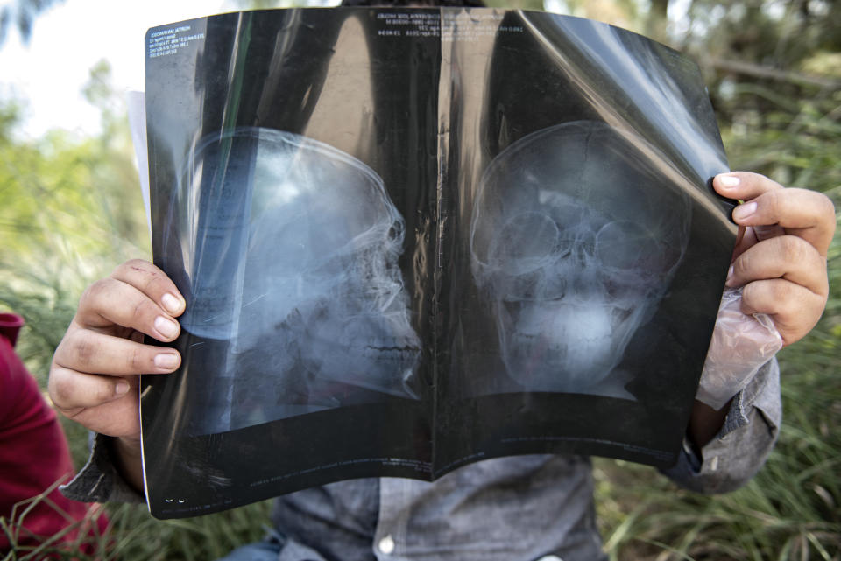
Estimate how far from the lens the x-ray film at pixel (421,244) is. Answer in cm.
approx. 36.6 cm
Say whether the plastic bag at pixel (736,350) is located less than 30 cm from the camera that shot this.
no
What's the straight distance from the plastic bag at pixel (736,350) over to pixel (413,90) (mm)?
approx. 271 mm
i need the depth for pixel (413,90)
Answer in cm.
approx. 35.3 cm
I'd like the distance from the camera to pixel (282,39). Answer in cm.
approx. 34.4 cm
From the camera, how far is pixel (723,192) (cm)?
approx. 36.2 cm
